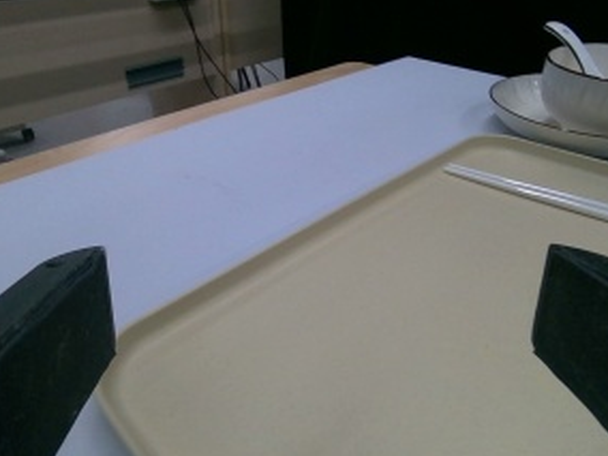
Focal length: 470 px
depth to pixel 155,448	173mm.
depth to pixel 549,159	390mm.
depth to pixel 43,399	66mm.
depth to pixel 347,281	260mm.
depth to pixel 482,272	270mm.
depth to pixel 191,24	1430mm.
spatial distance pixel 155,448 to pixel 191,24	1479mm.
